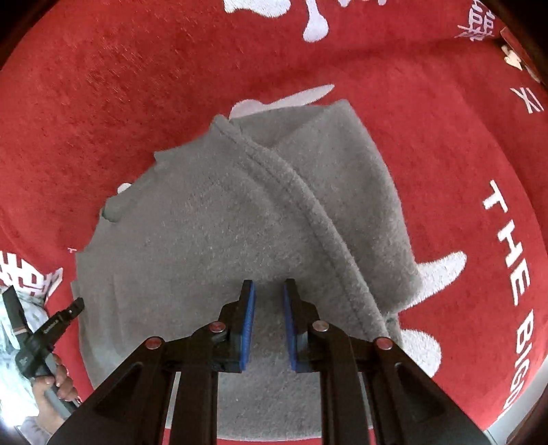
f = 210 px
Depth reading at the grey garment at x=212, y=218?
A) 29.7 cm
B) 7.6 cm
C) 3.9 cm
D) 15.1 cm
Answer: D
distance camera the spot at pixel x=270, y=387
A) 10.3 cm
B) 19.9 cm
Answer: A
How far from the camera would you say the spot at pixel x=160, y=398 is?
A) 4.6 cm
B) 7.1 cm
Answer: A
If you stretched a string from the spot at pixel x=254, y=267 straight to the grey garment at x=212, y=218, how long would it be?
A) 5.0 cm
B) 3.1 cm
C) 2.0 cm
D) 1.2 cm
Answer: A
